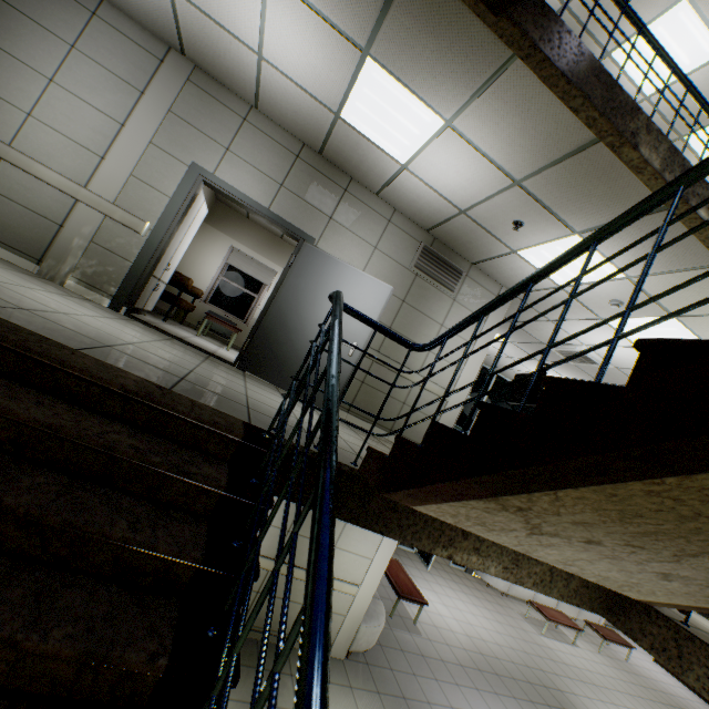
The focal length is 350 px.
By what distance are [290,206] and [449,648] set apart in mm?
9188

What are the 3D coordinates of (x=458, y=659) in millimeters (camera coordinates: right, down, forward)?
(2130, 6275, 7289)

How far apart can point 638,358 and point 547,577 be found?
2534 mm

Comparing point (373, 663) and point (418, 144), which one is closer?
point (418, 144)

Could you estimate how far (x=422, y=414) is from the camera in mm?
5977

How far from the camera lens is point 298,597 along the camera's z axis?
5504mm

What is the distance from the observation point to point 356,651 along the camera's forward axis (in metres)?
6.07

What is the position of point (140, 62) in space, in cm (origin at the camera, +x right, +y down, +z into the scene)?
(-268, -364, 443)

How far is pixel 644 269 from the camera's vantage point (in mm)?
1370

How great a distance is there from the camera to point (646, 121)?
2.86 metres

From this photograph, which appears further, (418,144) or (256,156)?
(256,156)

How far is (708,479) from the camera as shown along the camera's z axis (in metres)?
1.07

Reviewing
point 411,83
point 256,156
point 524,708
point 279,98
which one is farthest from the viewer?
point 524,708

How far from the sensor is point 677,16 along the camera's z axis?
469 centimetres

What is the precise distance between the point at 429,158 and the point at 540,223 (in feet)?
5.10

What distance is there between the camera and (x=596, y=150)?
3.10 m

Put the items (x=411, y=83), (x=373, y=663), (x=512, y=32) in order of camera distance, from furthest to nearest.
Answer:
(x=373, y=663), (x=411, y=83), (x=512, y=32)

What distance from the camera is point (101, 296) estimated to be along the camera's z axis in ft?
14.6

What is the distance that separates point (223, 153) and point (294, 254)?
1.59 meters

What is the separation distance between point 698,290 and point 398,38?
425 centimetres

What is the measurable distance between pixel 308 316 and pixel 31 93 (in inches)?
160

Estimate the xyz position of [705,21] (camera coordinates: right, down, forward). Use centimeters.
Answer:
(458, -435, 463)

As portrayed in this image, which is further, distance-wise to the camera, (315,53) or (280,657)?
(315,53)
